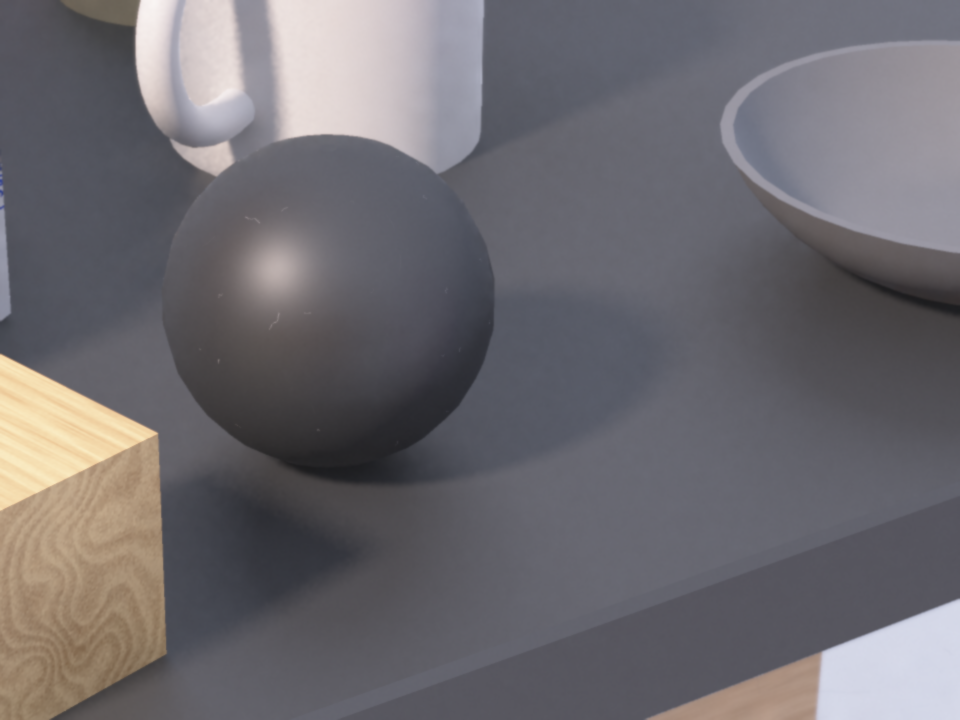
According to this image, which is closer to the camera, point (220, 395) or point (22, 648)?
point (22, 648)

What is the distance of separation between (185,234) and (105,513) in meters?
0.082

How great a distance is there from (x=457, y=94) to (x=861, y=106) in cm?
10.0

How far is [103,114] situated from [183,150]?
35 millimetres

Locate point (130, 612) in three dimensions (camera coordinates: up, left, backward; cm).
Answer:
(-4.5, 6.2, -50.8)

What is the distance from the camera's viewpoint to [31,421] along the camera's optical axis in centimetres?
50.0

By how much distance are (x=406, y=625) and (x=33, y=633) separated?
0.244ft

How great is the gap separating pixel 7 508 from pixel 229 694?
0.194 ft

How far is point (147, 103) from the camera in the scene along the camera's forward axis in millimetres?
658

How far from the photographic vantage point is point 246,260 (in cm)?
54.2

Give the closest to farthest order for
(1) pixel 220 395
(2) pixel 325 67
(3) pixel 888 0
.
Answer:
1. (1) pixel 220 395
2. (2) pixel 325 67
3. (3) pixel 888 0

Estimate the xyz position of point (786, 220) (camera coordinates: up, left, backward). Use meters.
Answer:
(0.031, -0.069, -0.638)

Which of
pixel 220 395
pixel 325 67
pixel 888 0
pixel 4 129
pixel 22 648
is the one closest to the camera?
pixel 22 648

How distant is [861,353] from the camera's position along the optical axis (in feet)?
2.059

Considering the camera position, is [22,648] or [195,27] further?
[195,27]

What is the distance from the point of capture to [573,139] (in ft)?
2.384

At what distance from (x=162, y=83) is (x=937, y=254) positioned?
0.591ft

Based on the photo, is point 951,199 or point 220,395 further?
point 951,199

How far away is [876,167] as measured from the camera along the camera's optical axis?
2.296 ft

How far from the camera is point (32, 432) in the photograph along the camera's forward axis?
497 millimetres

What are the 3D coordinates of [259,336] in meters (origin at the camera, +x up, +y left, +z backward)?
(0.004, 0.042, -0.541)

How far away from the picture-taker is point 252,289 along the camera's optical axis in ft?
1.775

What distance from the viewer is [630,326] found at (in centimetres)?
63.7
